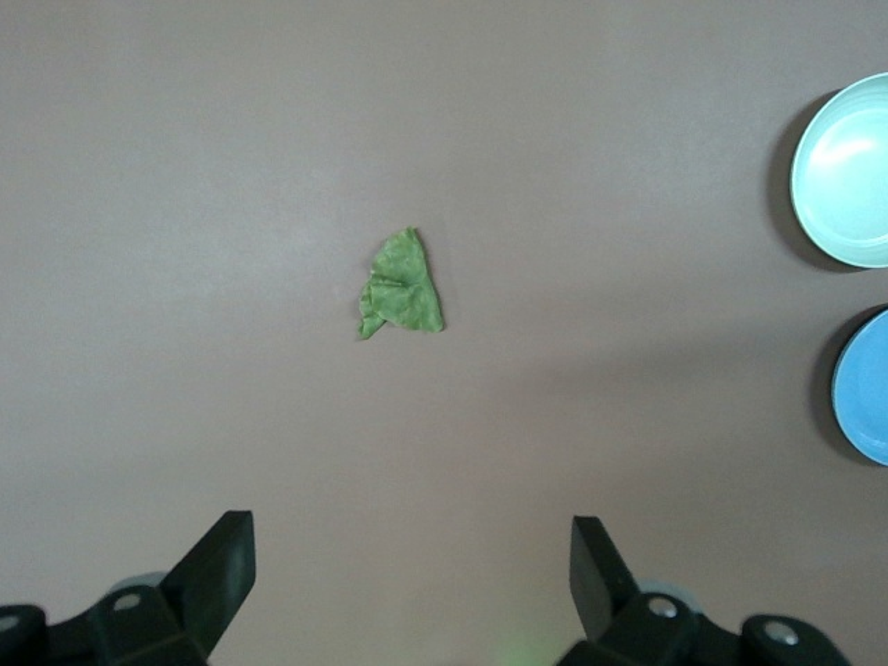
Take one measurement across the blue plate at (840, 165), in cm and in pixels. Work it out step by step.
Physical span ~ 17.1 cm
Edge pixels: (839, 93), (839, 258)
Apparent span = 258 - 93 = 165 px
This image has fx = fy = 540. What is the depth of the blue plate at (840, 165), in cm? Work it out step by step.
Distance from the camera = focal length * physical span / apparent span = 540 * 17.1 / 165 = 56.0 cm
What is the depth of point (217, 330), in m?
0.609
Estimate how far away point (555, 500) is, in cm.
64.4
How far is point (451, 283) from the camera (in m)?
0.602
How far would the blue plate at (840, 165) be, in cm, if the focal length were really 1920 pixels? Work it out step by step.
Distance from the camera = focal length * physical span / apparent span = 1920 * 17.1 / 165 = 199.0 cm
